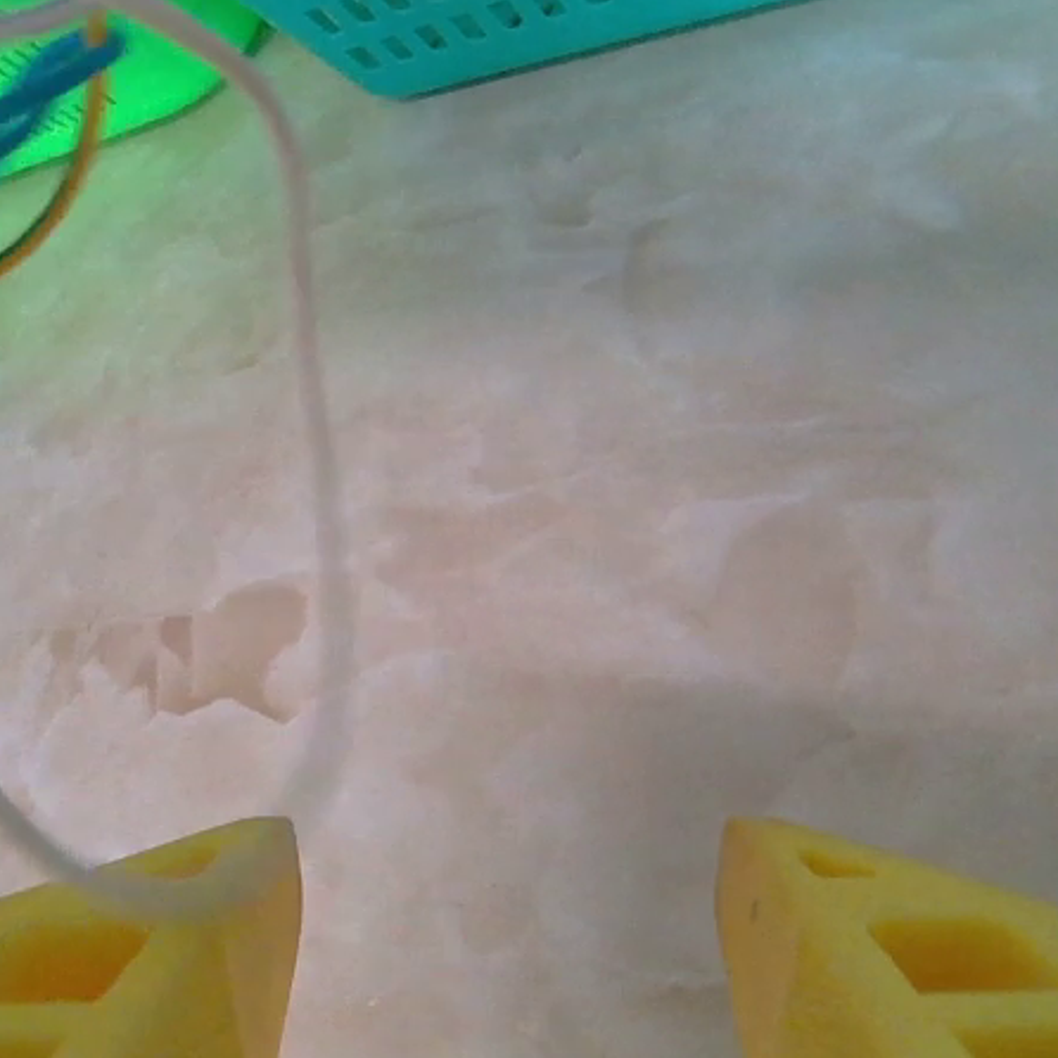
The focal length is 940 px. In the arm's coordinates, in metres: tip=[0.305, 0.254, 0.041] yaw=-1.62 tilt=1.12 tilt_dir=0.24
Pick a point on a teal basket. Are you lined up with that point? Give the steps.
Teal basket: pixel (418, 15)
Spot straight below the gripper: (641, 918)
Offset right in the image ≈ -0.022 m
Offset up in the image ≈ 0.183 m
Image right, in the arm's axes = (cos(yaw), sin(yaw)) = (cos(-1.62), sin(-1.62)) = (-0.049, -0.999)
Image up, in the arm's axes = (-sin(yaw), cos(yaw)) = (0.999, -0.049)
Move = offset right * image right + offset up * image up = -0.022 * (-0.049, -0.999) + 0.183 * (0.999, -0.049) = (0.184, 0.013) m
Goal = tip + move = (0.305, 0.254) + (0.184, 0.013) = (0.489, 0.267) m
Distance to move = sqrt(0.184^2 + 0.013^2) = 0.184 m
Lined up (within 0.02 m)? 0.184 >= 0.02, so no
